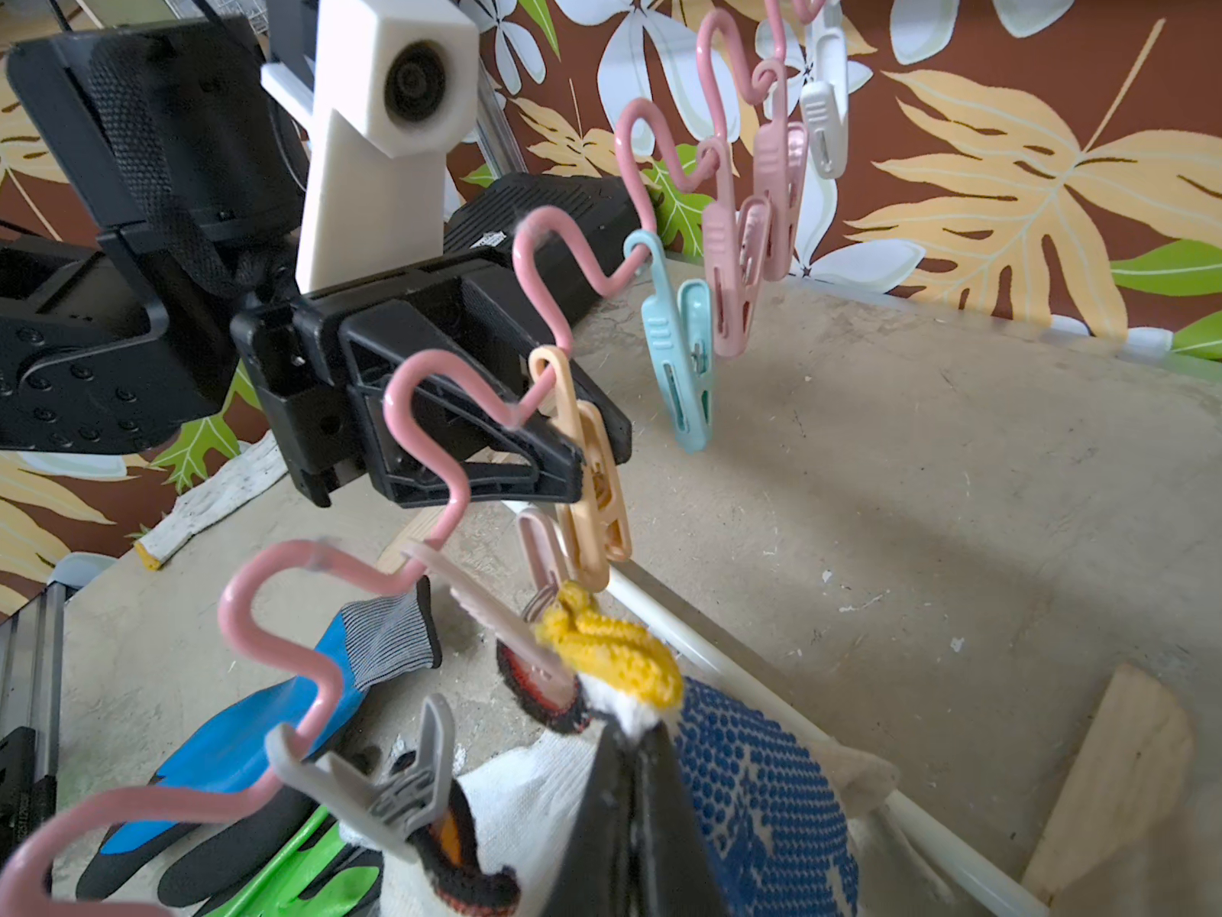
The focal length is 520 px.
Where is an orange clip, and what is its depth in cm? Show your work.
Position in the image: (594, 520)
Endpoints: (555, 347), (607, 583)
Span in the image = √((607 − 555)² + (583 − 347)²) = 242 px
Actual span ≈ 7.1 cm
Depth = focal length × actual span / span in the image = 520 × 7.1 / 242 = 15.3 cm
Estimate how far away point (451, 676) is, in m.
0.349
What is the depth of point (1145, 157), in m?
0.301
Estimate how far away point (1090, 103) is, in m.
0.302
